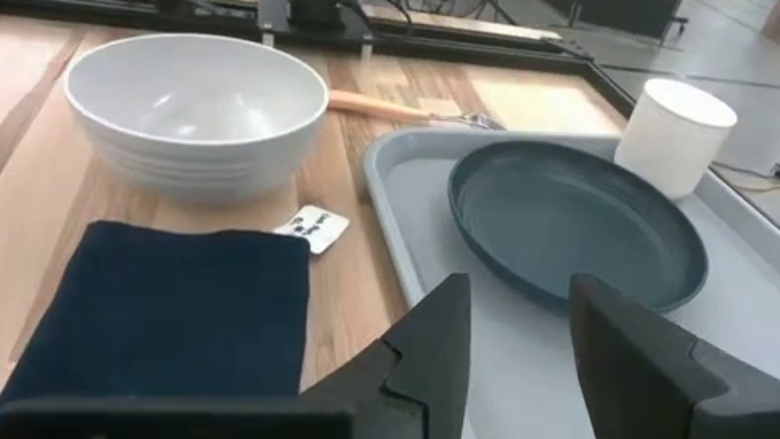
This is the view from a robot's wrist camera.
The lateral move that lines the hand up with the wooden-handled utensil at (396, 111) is 3 inches left.
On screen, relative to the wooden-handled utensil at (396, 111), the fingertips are lower.
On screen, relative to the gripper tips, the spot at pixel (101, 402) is lower.
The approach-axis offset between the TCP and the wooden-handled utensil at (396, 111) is 16 inches.
